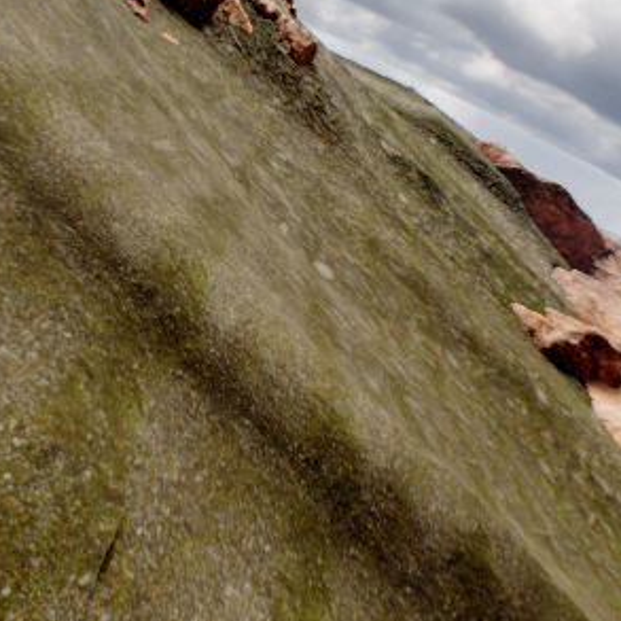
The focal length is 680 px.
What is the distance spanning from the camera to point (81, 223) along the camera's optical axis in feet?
26.6

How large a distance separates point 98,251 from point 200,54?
2460cm

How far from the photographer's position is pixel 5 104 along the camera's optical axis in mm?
8107

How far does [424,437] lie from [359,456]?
6.56 meters

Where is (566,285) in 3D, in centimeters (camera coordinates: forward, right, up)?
(7076, 2537, 308)

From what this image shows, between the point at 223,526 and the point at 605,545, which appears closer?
the point at 223,526

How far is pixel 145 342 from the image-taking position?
804 cm

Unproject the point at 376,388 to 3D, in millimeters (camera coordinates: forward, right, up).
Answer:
(15424, 1371, -1602)

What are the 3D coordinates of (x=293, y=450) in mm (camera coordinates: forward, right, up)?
(9366, -267, -1784)

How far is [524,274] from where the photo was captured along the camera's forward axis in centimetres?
5812

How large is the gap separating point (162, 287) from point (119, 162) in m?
2.37

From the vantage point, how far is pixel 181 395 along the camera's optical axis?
811 centimetres

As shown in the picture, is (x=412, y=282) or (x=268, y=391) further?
(x=412, y=282)

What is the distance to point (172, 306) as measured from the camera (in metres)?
8.88

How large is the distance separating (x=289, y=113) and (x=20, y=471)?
30.9m

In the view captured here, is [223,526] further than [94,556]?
Yes

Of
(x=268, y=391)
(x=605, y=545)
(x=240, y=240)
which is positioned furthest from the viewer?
(x=605, y=545)

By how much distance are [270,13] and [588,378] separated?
107ft

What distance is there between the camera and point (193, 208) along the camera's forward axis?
40.3 ft

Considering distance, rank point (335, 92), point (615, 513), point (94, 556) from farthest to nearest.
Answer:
point (335, 92) > point (615, 513) > point (94, 556)

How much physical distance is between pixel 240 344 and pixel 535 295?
49.0 m

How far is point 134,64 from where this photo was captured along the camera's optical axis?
1669 centimetres

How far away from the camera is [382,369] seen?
17.8 meters
